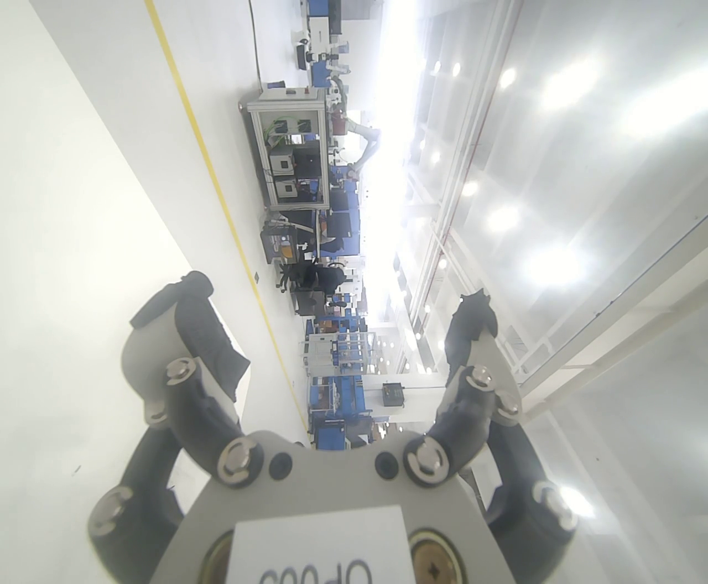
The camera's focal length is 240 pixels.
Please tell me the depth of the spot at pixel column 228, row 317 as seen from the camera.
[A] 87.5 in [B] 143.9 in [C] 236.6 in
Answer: [A] 87.5 in
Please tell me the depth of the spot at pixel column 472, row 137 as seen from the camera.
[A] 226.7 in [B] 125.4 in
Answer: [A] 226.7 in
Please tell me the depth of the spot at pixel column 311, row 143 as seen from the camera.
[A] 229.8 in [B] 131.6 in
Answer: [B] 131.6 in
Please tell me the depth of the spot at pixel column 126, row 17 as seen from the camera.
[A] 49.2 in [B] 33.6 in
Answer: [A] 49.2 in
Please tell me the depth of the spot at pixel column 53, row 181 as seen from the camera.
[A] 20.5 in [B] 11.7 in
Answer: [B] 11.7 in
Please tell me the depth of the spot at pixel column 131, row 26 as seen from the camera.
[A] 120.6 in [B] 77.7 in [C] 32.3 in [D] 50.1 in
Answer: [D] 50.1 in
